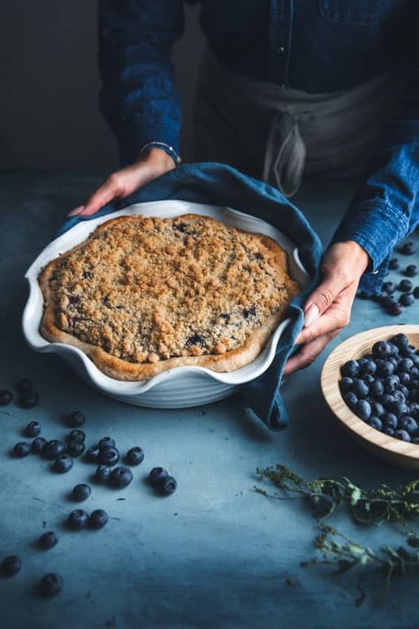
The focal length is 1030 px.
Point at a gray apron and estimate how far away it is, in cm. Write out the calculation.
Location: (289, 126)
Edges: (194, 122), (383, 131)
Apparent size = √((383 − 194)² + (131 − 122)²) = 189 px
Actual size ≈ 24.3 cm
Distance from the camera = focal length × actual size ÷ apparent size = 1030 × 24.3 ÷ 189 = 132.4 cm
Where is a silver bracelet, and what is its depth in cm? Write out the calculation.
Location: (164, 149)
Edges: (144, 144), (181, 159)
Apparent size = √((181 − 144)² + (159 − 144)²) = 40 px
Actual size ≈ 4.9 cm
Distance from the camera = focal length × actual size ÷ apparent size = 1030 × 4.9 ÷ 40 = 126.2 cm
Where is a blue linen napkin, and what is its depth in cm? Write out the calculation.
Location: (253, 204)
Edges: (202, 162), (285, 425)
Apparent size = √((285 − 202)² + (425 − 162)²) = 276 px
Actual size ≈ 30.4 cm
Distance from the camera = focal length × actual size ÷ apparent size = 1030 × 30.4 ÷ 276 = 113.4 cm
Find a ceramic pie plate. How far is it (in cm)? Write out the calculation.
Location: (173, 379)
Edges: (25, 328), (306, 283)
Apparent size = √((306 − 25)² + (328 − 283)²) = 285 px
Actual size ≈ 27.5 cm
Distance from the camera = focal length × actual size ÷ apparent size = 1030 × 27.5 ÷ 285 = 99.4 cm
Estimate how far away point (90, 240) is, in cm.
111.6
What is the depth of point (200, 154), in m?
1.454
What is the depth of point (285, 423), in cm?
100.0
